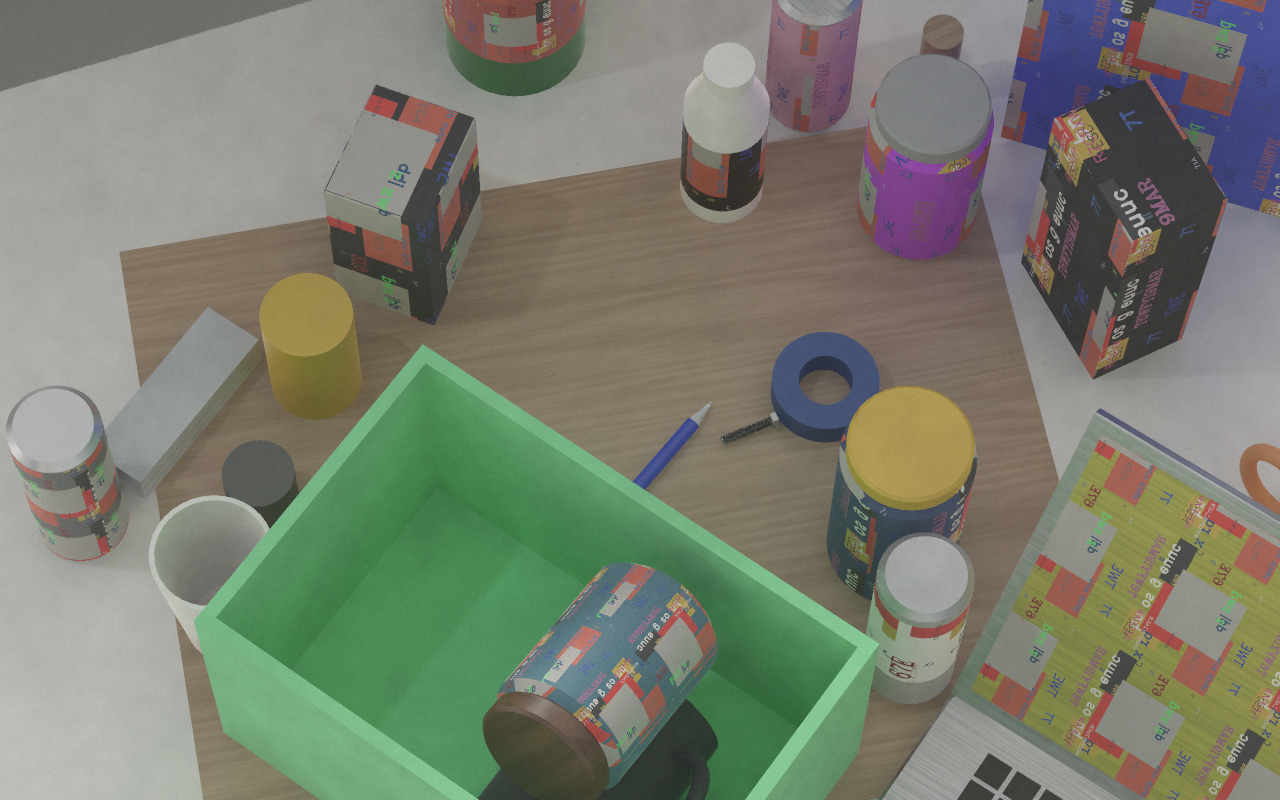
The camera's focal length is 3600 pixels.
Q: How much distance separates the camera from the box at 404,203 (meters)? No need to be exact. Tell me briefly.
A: I'd say 2.0 meters.
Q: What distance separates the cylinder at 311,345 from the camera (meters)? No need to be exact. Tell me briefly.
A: The camera is 2.1 meters from the cylinder at 311,345.
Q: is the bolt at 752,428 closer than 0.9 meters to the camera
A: nope
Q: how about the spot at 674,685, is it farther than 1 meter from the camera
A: yep
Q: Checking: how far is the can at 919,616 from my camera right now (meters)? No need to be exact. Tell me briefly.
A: I'd say 1.9 meters.
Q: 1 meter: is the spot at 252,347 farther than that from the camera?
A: yep
